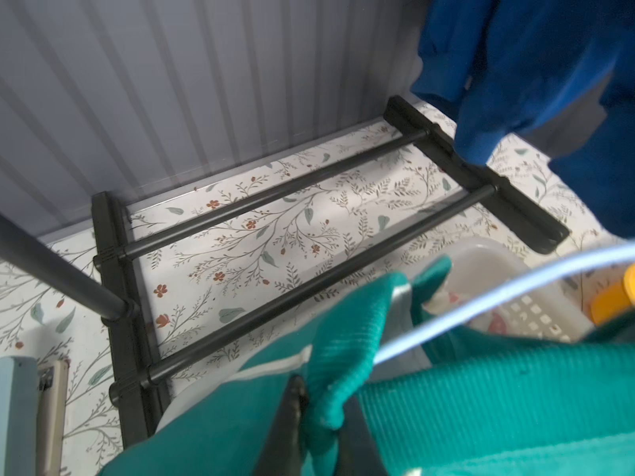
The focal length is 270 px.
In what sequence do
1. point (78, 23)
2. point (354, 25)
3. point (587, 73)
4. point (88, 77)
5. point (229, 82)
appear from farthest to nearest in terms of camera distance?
point (354, 25) → point (229, 82) → point (88, 77) → point (78, 23) → point (587, 73)

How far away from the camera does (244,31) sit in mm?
364

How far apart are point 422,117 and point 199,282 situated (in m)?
0.481

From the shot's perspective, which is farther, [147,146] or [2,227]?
[147,146]

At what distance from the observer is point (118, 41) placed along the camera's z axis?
306mm

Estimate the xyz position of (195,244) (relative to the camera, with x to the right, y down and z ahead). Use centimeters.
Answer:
(-17.8, 1.0, 38.8)

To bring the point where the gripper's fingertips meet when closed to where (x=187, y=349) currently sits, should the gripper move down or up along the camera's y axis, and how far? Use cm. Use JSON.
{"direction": "down", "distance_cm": 5.9}

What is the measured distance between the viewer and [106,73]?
32.0cm

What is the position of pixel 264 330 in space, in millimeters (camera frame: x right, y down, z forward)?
(-64, 106, 326)

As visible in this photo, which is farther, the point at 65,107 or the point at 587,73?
the point at 65,107

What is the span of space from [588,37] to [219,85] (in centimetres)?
40.7

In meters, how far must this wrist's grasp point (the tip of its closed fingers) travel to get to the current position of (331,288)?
0.265

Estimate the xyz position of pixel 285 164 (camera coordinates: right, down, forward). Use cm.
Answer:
(-5.9, -12.7, 48.9)

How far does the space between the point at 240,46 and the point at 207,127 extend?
0.123m

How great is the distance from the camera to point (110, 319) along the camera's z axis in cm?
28.1

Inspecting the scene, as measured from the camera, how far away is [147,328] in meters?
0.304

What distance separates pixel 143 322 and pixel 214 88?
1.033ft

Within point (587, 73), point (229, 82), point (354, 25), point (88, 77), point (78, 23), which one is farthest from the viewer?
point (354, 25)

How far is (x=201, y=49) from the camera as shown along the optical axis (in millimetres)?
353

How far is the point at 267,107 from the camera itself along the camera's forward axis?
46.0 cm

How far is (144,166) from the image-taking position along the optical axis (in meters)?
0.419

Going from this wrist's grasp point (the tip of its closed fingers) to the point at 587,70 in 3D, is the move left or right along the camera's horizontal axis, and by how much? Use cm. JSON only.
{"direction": "right", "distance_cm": 22.2}

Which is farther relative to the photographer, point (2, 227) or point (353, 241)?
point (353, 241)

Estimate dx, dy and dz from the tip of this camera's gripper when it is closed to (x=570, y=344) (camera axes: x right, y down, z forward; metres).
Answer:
(0.077, -0.020, -0.014)

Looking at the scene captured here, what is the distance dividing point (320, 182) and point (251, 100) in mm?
168

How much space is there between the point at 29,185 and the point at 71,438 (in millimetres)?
305

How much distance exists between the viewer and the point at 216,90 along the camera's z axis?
0.397m
